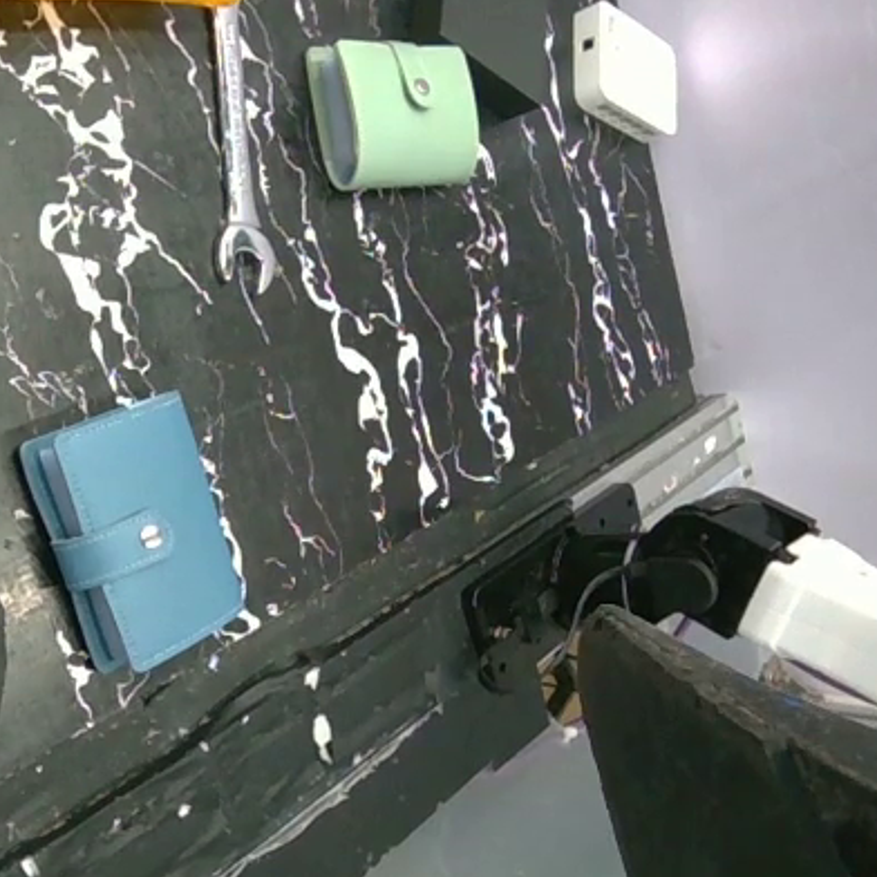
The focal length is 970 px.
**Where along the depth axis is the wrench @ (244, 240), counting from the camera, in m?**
0.477 m.

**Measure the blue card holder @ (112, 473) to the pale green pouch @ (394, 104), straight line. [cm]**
26.3 cm.

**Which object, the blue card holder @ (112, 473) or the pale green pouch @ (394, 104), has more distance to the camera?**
The pale green pouch.

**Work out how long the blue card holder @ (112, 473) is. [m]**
0.105 m.

